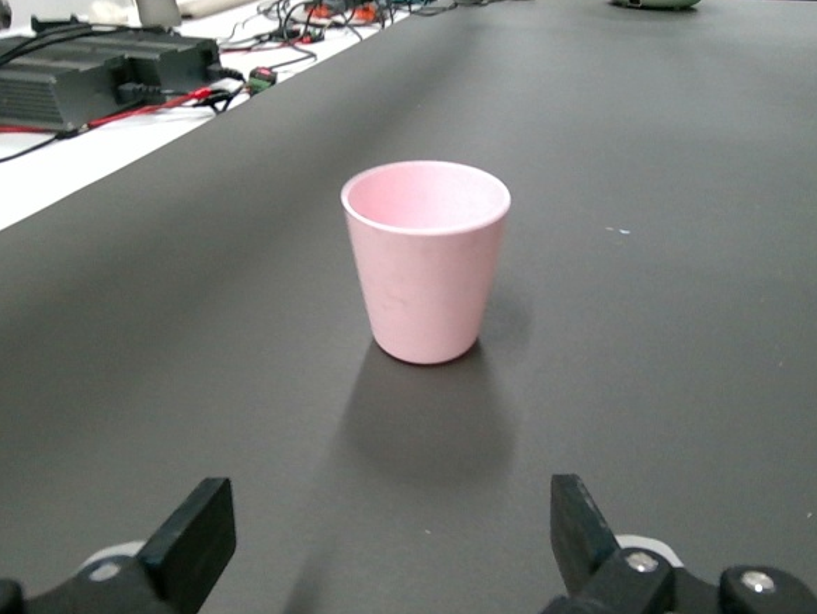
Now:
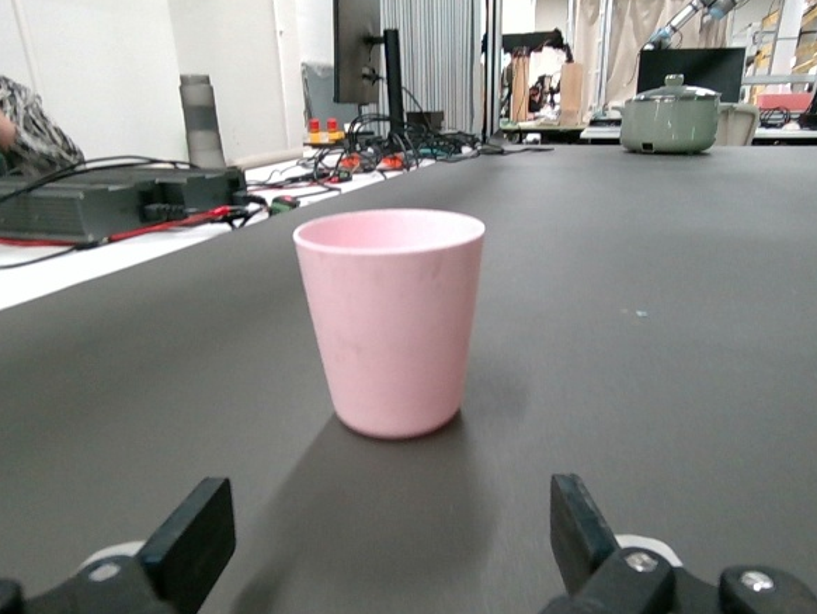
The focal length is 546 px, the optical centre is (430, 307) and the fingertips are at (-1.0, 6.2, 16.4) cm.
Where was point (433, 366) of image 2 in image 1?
[463, 312]
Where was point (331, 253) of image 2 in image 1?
[386, 230]
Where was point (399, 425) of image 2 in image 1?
[433, 355]
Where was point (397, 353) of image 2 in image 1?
[437, 305]
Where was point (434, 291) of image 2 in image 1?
[470, 259]
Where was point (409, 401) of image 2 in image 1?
[442, 338]
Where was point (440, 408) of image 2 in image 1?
[465, 340]
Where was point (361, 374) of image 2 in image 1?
[405, 320]
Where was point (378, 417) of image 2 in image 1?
[416, 350]
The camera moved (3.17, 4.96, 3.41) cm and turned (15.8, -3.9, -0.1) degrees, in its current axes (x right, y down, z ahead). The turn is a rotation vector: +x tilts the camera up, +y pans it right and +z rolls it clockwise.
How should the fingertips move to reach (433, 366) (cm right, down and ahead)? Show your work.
In image 1: (463, 312)
Lens distortion: small
Corrected for the turn = (463, 312) rotated by (-15.8, 3.9, 0.1) degrees = (503, 468)
Disparity in y = 468 - 366 = 102 px
Pixels from centre = 468 - 307 = 161 px
Depth = (focal length * move down - pixels from centre * move ahead) / disparity = (546 * 4.96 - 161 * 3.41) / 102 = (2708.16 - 549.01) / 102 = 2159.15 / 102 = 21.2 cm
Right of the camera = (x - centre x) * depth / focal length = (433 - 430) * 21.2 / 546 = 0.1 cm
Down from the camera = (y - centre y) * depth / focal length = (366 - 307) * 21.2 / 546 = 2.3 cm
Offset = (right, down, depth) - fingertips = (0.1, 2.3, 21.2) - (-1.0, 6.2, 16.4) = (1.1, -3.9, 4.8) cm
Between the fingers? no
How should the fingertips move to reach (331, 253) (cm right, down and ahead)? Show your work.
In image 1: (386, 230)
Lens distortion: small
Corrected for the turn = (386, 230) rotated by (-15.8, 3.9, 0.1) degrees = (424, 382)
Disparity in y = 382 - 253 = 129 px
Pixels from centre = 382 - 307 = 75 px
Depth = (focal length * move down - pixels from centre * move ahead) / disparity = (546 * 4.96 - 75 * 3.41) / 129 = (2708.16 - 255.75) / 129 = 2452.41 / 129 = 19.0 cm
Right of the camera = (x - centre x) * depth / focal length = (331 - 430) * 19.0 / 546 = -3.4 cm
Down from the camera = (y - centre y) * depth / focal length = (253 - 307) * 19.0 / 546 = -1.9 cm
Offset = (right, down, depth) - fingertips = (-3.4, -1.9, 19.0) - (-1.0, 6.2, 16.4) = (-2.4, -8.1, 2.6) cm
Between the fingers? no
